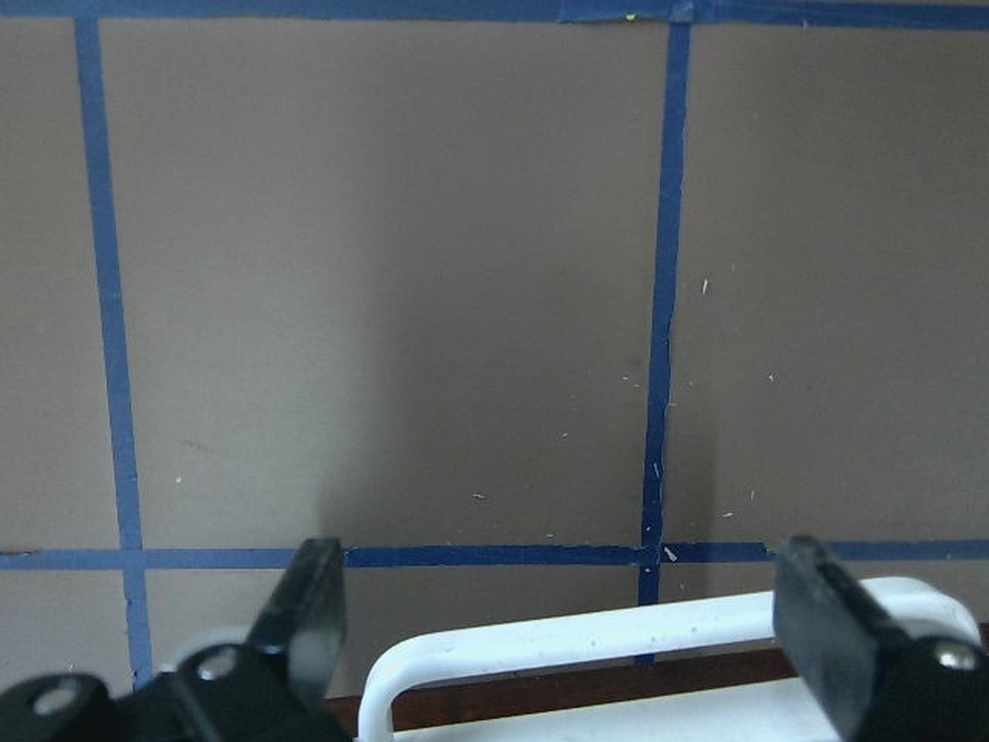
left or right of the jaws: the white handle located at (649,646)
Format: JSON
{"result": "right"}
